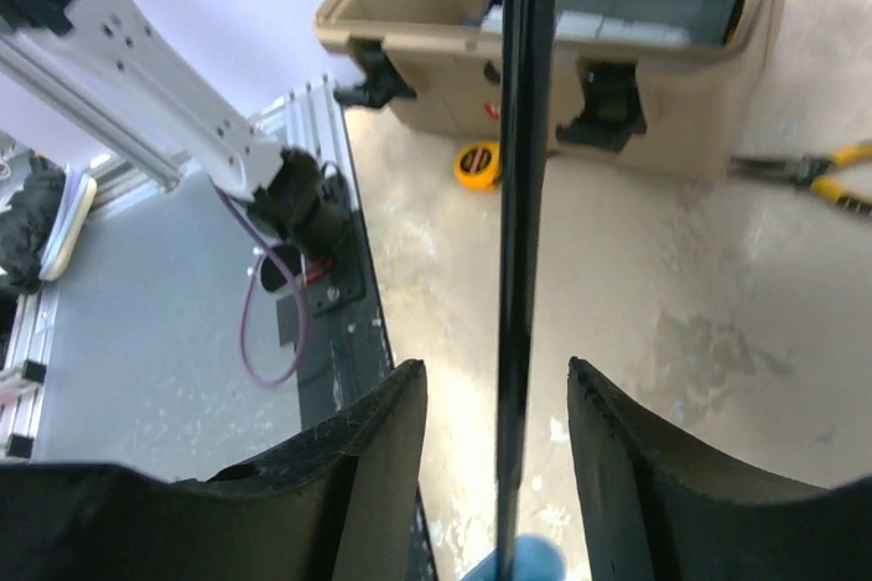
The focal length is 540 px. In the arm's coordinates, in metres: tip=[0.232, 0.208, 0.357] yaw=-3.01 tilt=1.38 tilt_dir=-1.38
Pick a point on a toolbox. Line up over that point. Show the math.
Toolbox: pixel (653, 79)
Spot straight below the gripper: (631, 553)
Offset right in the image ~ 0.076 m
Offset up in the image ~ 0.292 m
Image right, in the arm's axes = (cos(yaw), sin(yaw)) = (cos(-3.01), sin(-3.01)) = (-0.991, -0.131)
Image up, in the arm's axes = (-sin(yaw), cos(yaw)) = (0.131, -0.991)
Move = offset right * image right + offset up * image up = 0.076 * (-0.991, -0.131) + 0.292 * (0.131, -0.991) = (-0.037, -0.299) m
Target = tip + move = (0.232, 0.208) + (-0.037, -0.299) = (0.195, -0.091) m
Distance to move = sqrt((-0.037)**2 + (-0.299)**2) = 0.301 m
Already lined up (within 0.02 m)? 0.301 >= 0.02, so no
